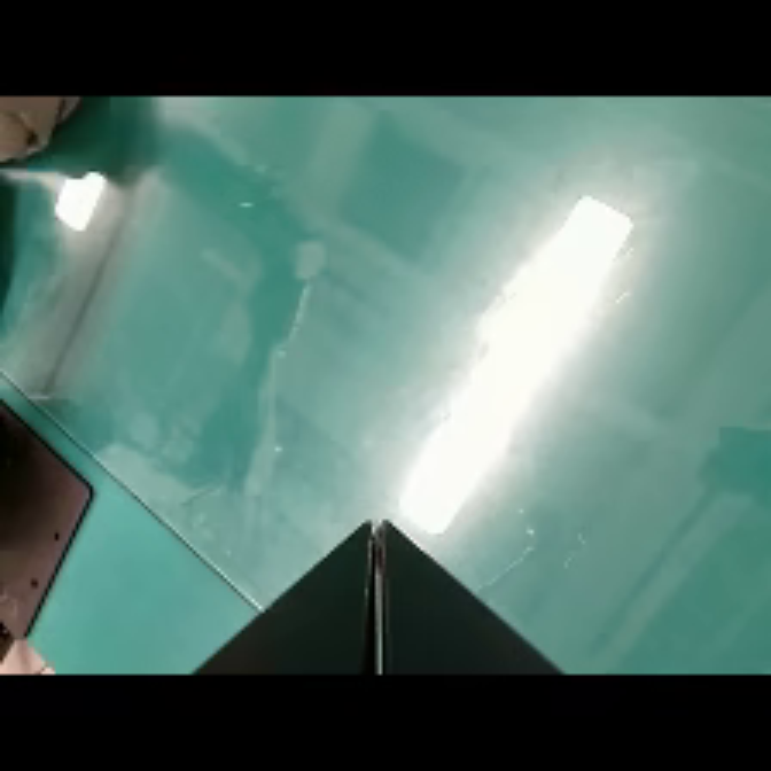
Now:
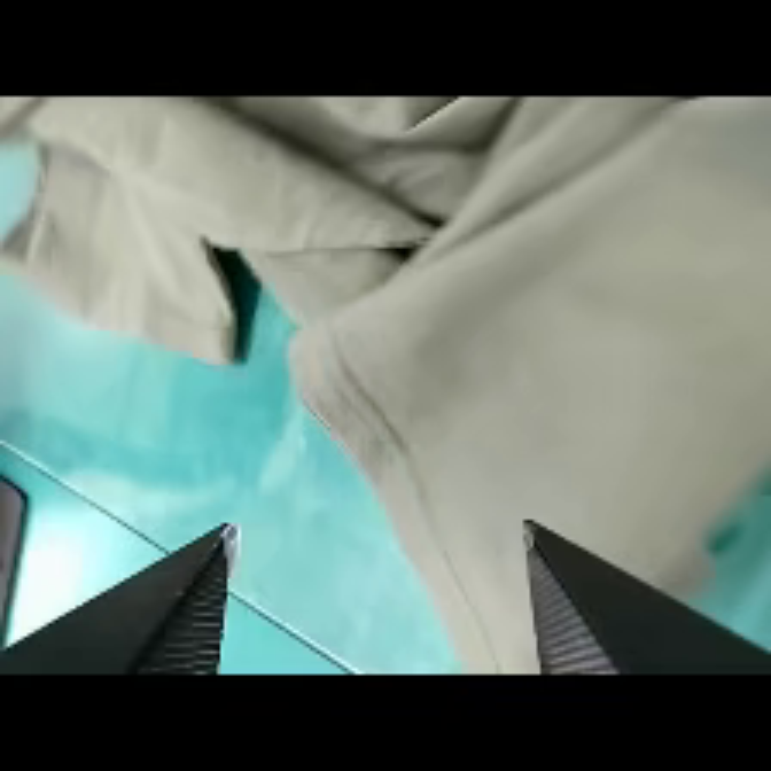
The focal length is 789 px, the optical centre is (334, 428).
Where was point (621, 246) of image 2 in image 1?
[576, 457]
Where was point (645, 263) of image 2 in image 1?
[588, 472]
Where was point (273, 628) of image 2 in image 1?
hidden
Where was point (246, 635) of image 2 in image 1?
hidden
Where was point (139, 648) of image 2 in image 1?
on the gripper
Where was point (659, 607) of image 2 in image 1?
on the gripper
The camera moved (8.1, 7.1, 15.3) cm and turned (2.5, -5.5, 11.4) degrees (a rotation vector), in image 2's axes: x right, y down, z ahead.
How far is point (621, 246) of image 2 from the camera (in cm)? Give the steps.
Same point in image 1: (576, 457)
Lens distortion: small
Without the rotation = (576, 457) rotated by (-2.5, 5.5, -11.4) degrees = (666, 435)
Disparity in y = 435 - 246 = 189 px
Pixels from centre = 435 - 428 = 7 px
Depth = (focal length × move down - pixels from centre × move ahead) / disparity = (789 × 7.1 - 7 × 15.3) / 189 = (5601.9 - 107.1) / 189 = 5494.8 / 189 = 29.1 cm
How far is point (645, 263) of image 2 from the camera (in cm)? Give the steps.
Same point in image 1: (588, 472)
Lens distortion: small
Without the rotation = (588, 472) rotated by (-2.5, 5.5, -11.4) degrees = (682, 448)
Disparity in y = 448 - 263 = 185 px
Pixels from centre = 448 - 428 = 20 px
Depth = (focal length × move down - pixels from centre × move ahead) / disparity = (789 × 7.1 - 20 × 15.3) / 185 = (5601.9 - 306) / 185 = 5295.9 / 185 = 28.6 cm
